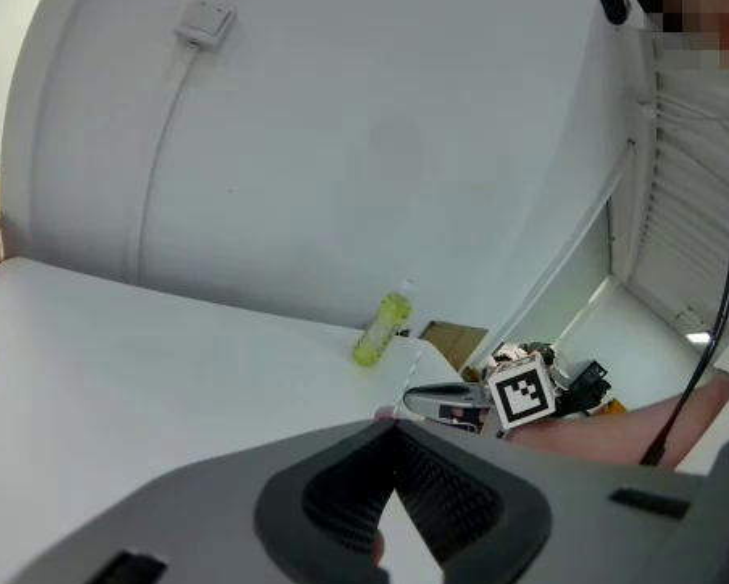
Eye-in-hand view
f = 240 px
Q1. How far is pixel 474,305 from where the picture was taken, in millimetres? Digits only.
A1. 1180

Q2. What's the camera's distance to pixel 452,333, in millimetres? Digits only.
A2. 1200

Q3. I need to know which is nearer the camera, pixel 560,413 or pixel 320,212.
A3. pixel 320,212

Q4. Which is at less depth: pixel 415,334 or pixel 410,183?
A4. pixel 410,183

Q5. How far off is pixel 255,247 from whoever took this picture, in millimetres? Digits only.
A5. 565

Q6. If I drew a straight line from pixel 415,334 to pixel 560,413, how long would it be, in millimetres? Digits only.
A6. 2260

